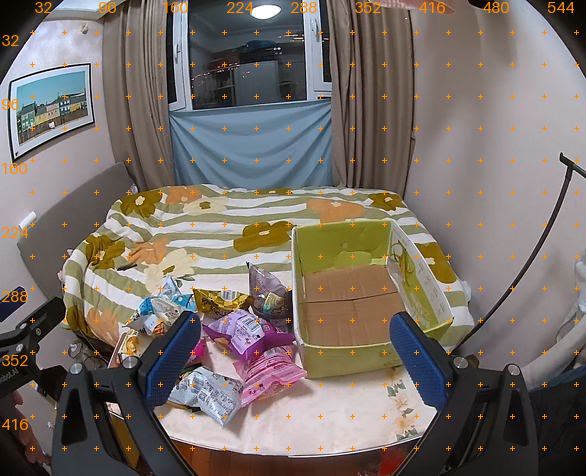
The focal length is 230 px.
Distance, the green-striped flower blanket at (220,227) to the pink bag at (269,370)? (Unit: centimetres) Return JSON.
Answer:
{"value_cm": 89.1}
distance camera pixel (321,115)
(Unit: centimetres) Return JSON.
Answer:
{"value_cm": 136.4}
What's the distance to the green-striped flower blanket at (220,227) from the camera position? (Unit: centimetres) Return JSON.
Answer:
{"value_cm": 107.0}
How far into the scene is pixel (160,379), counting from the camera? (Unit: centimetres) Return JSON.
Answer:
{"value_cm": 6.3}
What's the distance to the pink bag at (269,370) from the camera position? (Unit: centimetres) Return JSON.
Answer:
{"value_cm": 29.6}
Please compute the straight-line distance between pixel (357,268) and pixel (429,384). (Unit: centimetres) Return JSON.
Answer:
{"value_cm": 49.8}
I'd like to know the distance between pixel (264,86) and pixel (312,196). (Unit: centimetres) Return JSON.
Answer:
{"value_cm": 89.6}
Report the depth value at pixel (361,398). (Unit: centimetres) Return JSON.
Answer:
{"value_cm": 30.4}
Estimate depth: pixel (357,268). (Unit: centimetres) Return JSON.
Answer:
{"value_cm": 55.1}
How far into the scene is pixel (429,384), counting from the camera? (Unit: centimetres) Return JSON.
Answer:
{"value_cm": 6.4}
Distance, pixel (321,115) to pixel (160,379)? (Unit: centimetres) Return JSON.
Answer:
{"value_cm": 165.2}
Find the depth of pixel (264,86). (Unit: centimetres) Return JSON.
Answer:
{"value_cm": 127.1}
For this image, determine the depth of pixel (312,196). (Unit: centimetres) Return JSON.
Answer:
{"value_cm": 130.0}
